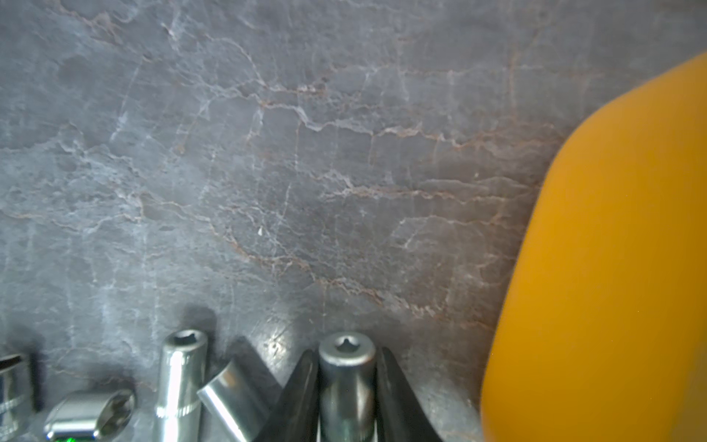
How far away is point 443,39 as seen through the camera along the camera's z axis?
9.2 centimetres

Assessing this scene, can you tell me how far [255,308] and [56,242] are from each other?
0.086m

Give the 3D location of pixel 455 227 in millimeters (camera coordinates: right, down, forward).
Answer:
(42, 3, 94)

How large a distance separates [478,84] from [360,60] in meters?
0.045

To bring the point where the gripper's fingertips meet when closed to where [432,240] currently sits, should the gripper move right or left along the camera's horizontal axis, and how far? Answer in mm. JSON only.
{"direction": "right", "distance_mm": 32}

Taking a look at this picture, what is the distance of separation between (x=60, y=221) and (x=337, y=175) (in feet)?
0.376

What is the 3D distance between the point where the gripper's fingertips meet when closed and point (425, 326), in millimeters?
33

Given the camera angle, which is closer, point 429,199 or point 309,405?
point 309,405

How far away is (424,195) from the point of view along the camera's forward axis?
3.70 inches

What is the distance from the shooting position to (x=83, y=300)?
101mm

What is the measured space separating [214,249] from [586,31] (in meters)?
0.159

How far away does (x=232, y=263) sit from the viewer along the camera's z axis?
0.098 metres

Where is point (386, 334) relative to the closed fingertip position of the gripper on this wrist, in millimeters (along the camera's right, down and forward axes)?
(15, -9, 1)

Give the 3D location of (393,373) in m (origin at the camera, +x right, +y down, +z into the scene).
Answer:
(0.015, 0.045, 0.078)

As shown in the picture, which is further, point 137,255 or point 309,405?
point 137,255

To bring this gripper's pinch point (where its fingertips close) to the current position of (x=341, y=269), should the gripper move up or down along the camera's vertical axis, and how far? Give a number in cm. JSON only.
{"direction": "up", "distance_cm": 3.3}

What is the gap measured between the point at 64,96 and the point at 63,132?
0.013 metres

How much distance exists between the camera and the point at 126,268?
0.100 meters

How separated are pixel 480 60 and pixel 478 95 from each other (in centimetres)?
1.2

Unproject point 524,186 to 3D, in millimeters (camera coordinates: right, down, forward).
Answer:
(67, -12, 92)

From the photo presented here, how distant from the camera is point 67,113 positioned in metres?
0.099

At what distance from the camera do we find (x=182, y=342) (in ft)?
0.297

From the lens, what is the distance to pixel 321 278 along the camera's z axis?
0.318 ft

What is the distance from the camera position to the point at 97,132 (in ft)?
0.323
